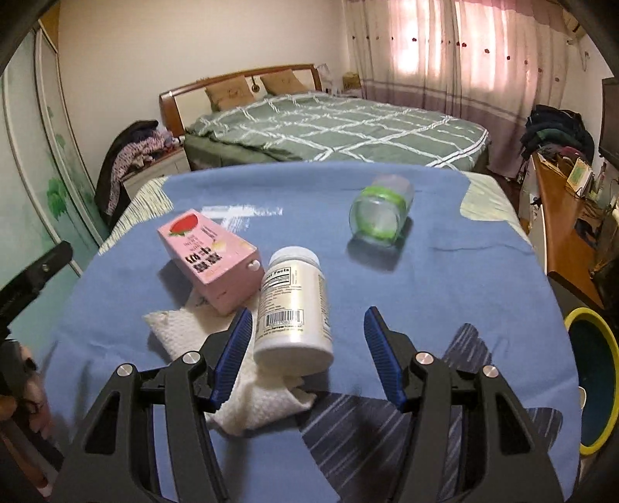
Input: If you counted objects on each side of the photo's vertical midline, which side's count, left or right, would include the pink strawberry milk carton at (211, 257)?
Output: left
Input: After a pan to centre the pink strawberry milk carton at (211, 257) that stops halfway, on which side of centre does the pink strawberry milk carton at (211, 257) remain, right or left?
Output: left
